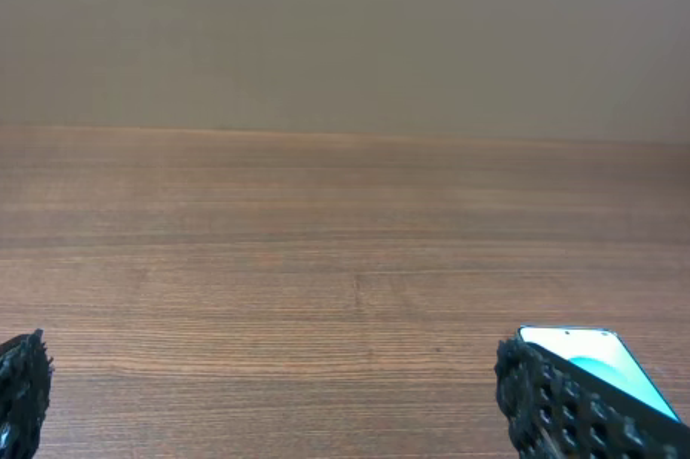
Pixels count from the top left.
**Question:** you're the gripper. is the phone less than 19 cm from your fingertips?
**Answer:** No.

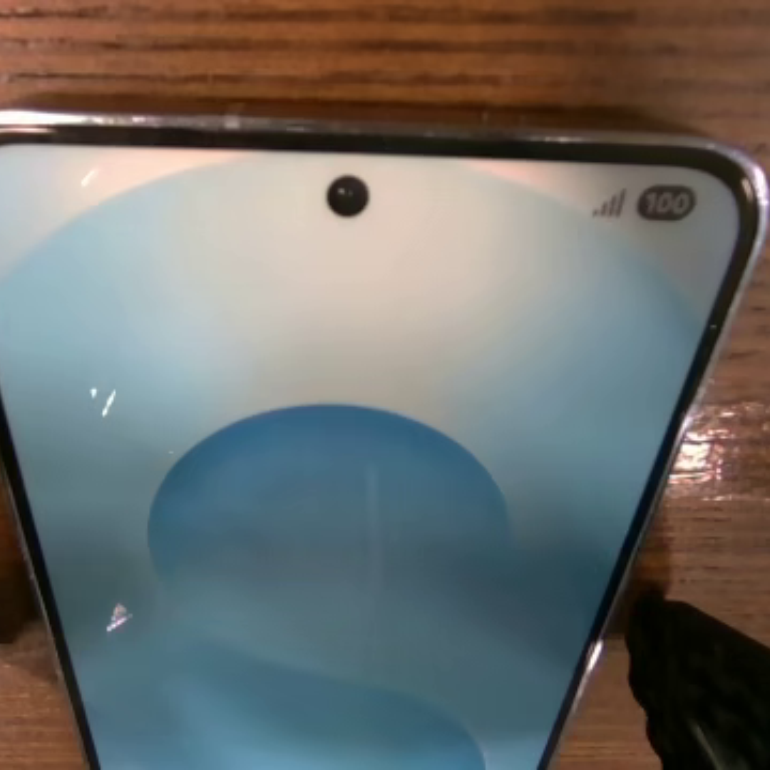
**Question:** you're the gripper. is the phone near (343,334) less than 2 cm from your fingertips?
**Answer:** No.

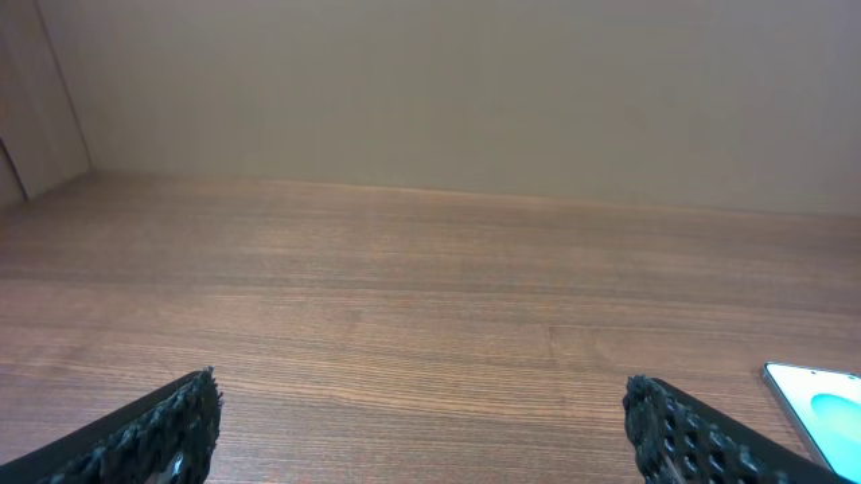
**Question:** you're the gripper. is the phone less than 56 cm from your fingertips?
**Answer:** Yes.

